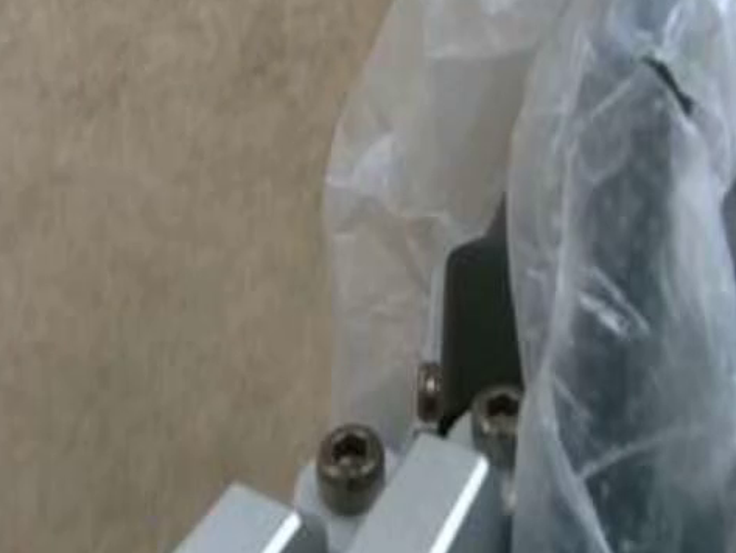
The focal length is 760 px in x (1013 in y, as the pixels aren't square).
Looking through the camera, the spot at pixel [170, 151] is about 470 millimetres away.
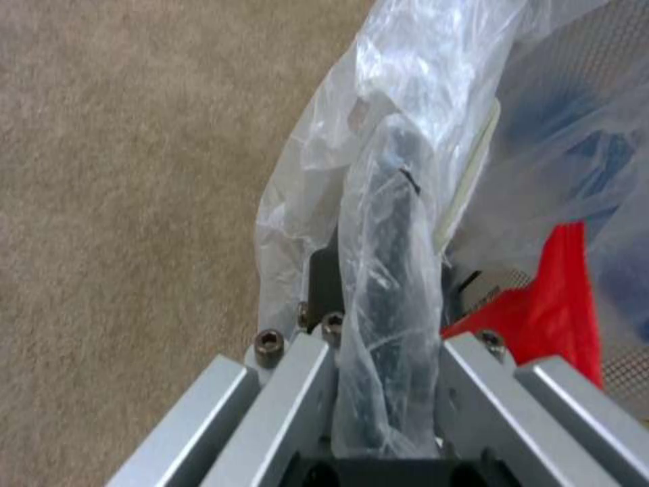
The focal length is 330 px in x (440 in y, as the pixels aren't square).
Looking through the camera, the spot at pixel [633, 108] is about 159 millimetres away.
